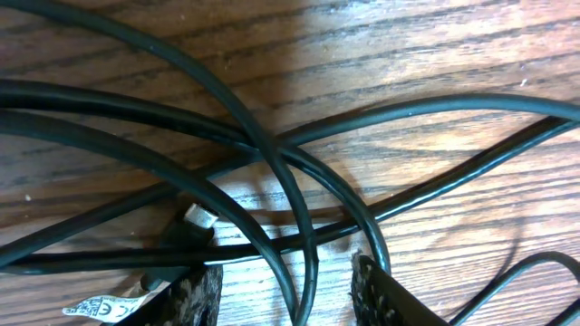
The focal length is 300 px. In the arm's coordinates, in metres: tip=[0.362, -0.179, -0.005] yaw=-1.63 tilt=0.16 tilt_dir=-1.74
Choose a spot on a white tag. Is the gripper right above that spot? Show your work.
White tag: pixel (100, 307)
Spot straight below the gripper: (287, 267)
Offset right in the image ≈ -0.061 m
Offset up in the image ≈ -0.012 m
Image right, in the arm's axes = (cos(yaw), sin(yaw)) = (cos(-1.63), sin(-1.63)) = (-0.059, -0.998)
Image up, in the arm's axes = (-sin(yaw), cos(yaw)) = (0.998, -0.059)
Move = offset right × image right + offset up × image up = -0.061 × (-0.059, -0.998) + (-0.012) × (0.998, -0.059) = (-0.008, 0.062) m
Goal = tip + move = (0.362, -0.179) + (-0.008, 0.062) = (0.354, -0.117) m
Length of the move = √((-0.008)² + 0.062²) = 0.063 m
Lined up (within 0.02 m)? 0.063 ≥ 0.02, so no
